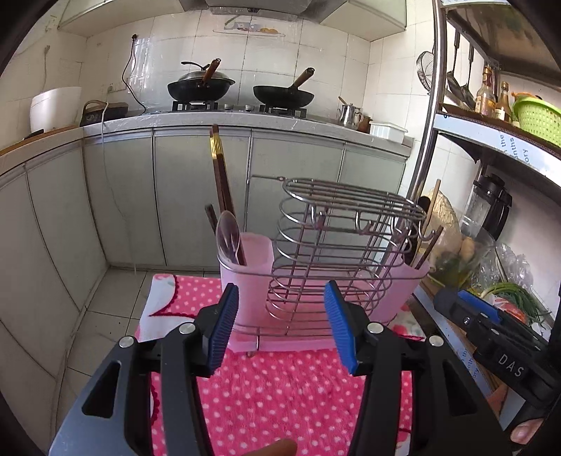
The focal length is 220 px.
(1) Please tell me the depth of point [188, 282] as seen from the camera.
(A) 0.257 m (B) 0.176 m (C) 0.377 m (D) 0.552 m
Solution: C
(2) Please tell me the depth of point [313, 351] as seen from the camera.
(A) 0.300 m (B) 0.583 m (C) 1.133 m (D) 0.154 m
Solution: A
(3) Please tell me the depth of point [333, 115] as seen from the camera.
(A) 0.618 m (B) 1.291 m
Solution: B
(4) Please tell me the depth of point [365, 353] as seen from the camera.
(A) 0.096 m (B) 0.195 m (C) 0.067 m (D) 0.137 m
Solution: C
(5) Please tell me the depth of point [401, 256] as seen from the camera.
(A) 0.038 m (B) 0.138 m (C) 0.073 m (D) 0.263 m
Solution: D
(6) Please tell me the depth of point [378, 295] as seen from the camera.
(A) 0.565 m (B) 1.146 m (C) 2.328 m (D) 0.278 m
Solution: D
